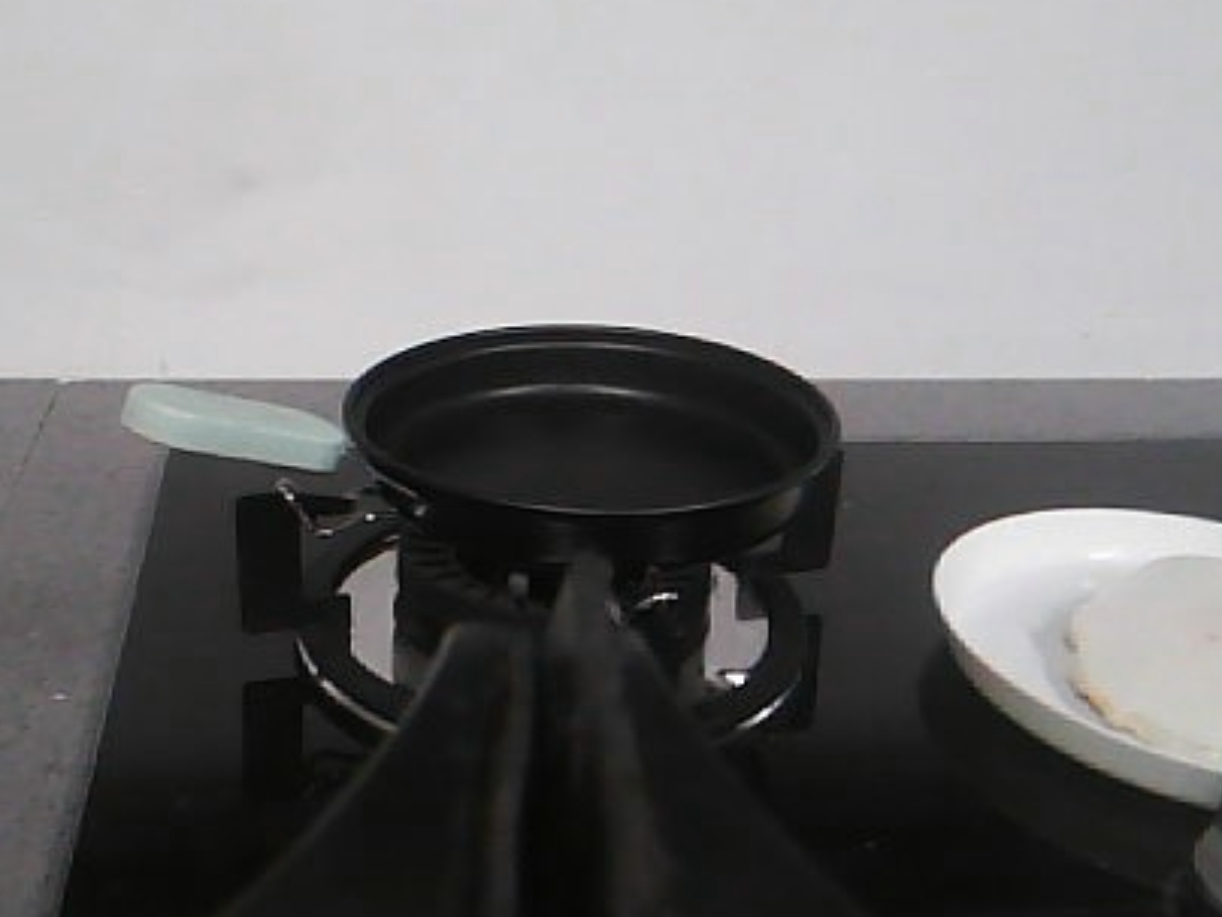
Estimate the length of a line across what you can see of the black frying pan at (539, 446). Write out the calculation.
Real size ≈ 20.6 cm
Opposite edges: (176, 444), (836, 444)
Size in pixels = 836 - 176 = 660 px
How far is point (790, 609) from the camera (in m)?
0.527
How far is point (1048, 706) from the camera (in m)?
0.463
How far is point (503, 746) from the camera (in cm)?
10.0
